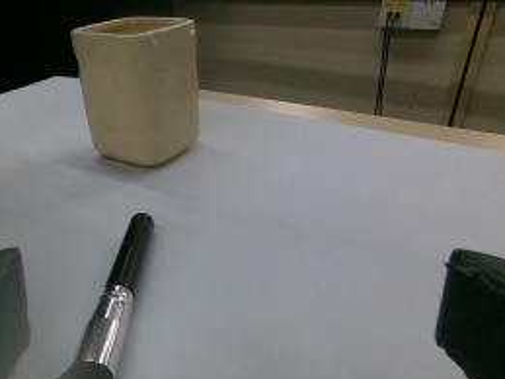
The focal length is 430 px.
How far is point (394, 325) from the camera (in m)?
0.20
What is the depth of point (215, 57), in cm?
165.9
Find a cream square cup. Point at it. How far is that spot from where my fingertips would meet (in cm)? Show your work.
Where the fingertips would meet: pixel (226, 258), depth ≈ 11.2 cm
Cream square cup: pixel (133, 51), depth ≈ 30.8 cm
Forward = object depth − fingertip depth = 30.8 − 11.2 = 19.6 cm
Right of the fingertips ≈ -5.2 cm
Down from the fingertips ≈ -13.9 cm
Total distance = √(forward² + right² + down²) = √(19.6² + (-5.2)² + (-13.9)²) = 24.6 cm
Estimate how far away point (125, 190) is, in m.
0.34
